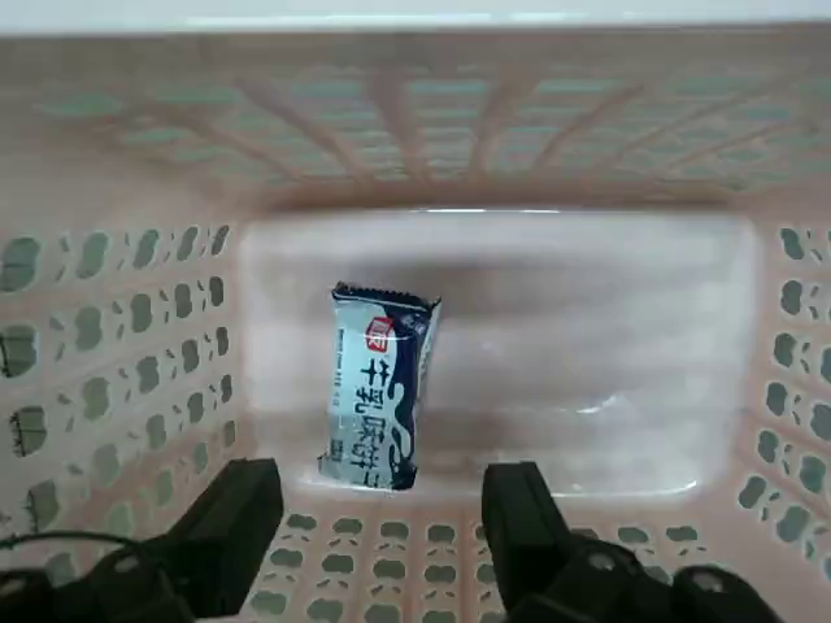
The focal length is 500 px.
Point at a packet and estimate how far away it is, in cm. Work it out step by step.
Pixel: (378, 388)
Edge pixels: (359, 485), (386, 290)
Size in the image = √((386 − 359)² + (485 − 290)²) = 197 px
True size ≈ 8.9 cm
Distance from the camera = focal length × true size / size in the image = 500 × 8.9 / 197 = 22.6 cm
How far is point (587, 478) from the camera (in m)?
0.247
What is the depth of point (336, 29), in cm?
6.3
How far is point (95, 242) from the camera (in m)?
0.141
